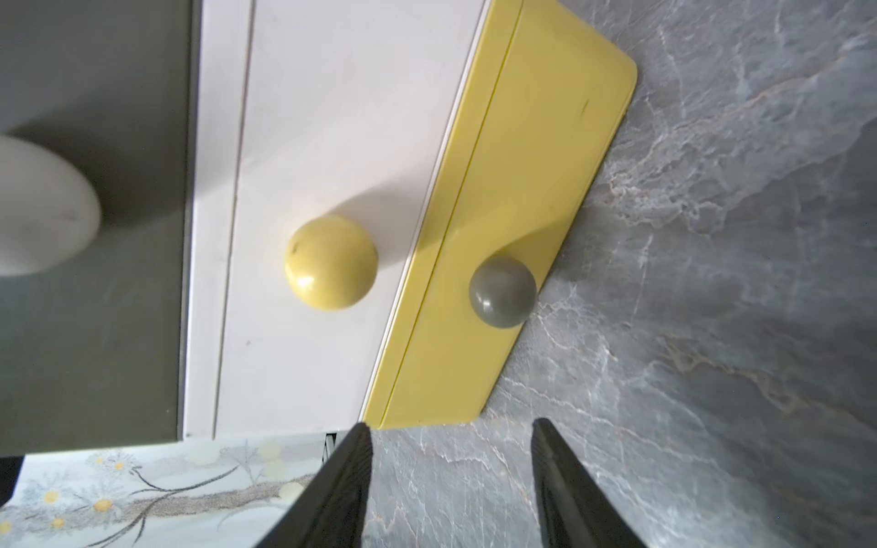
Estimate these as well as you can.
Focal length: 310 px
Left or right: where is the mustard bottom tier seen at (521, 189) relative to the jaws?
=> Right
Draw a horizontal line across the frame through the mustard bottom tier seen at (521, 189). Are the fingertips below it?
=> Yes
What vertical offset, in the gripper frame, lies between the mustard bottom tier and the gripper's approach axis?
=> Up 2.3 inches
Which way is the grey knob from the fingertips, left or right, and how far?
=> Right 0.9 inches
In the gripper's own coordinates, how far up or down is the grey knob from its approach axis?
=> Up 1.0 inches
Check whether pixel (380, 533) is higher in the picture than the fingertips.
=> No
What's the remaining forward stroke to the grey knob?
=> 1.7 inches
